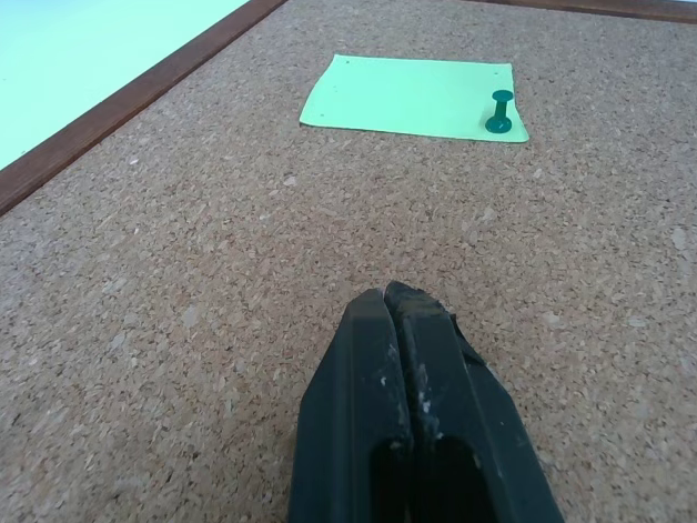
### please estimate depth for the spot at x=195, y=225
Round it.
13cm.

### Find the distance between the spot at x=597, y=229 and the camera. Round it.
12cm.

### I need to know: is the spot at x=51, y=298 nearer the camera than the spot at x=284, y=506 is? True or false?
False.

### From where this photo was taken, how far away is the spot at x=660, y=298? Round it.
10cm.

### Depth reading at the spot at x=251, y=348? Round it.
10cm.

